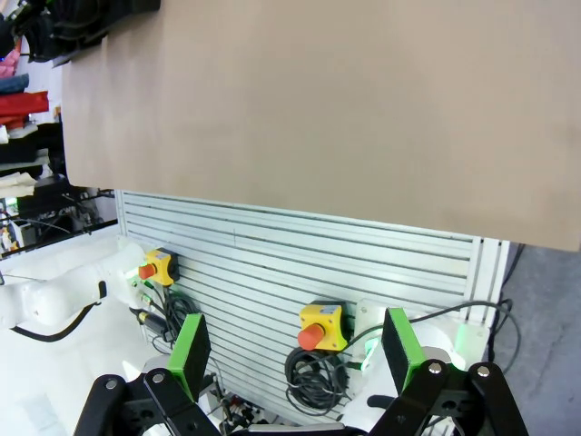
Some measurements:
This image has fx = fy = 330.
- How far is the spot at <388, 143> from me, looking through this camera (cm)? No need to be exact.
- Approximately 36 cm.
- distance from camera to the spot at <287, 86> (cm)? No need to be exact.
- Approximately 40 cm.
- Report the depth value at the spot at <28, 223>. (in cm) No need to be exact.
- Approximately 269 cm.
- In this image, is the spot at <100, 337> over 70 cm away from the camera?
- Yes.
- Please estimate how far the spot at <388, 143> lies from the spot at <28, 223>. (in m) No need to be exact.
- Approximately 3.68 m.
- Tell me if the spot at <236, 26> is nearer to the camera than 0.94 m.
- Yes.
